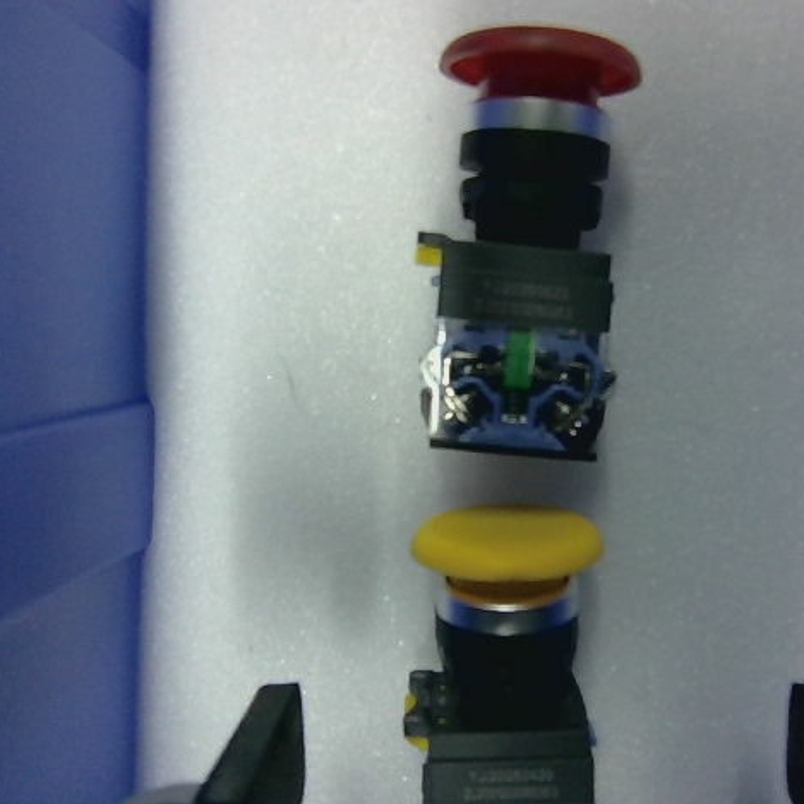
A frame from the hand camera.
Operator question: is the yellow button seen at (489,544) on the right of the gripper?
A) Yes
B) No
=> B) No
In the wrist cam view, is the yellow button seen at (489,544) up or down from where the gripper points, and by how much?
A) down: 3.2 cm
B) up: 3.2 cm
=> B) up: 3.2 cm
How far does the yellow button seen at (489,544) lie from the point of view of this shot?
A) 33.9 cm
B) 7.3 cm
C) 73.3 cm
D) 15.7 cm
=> D) 15.7 cm
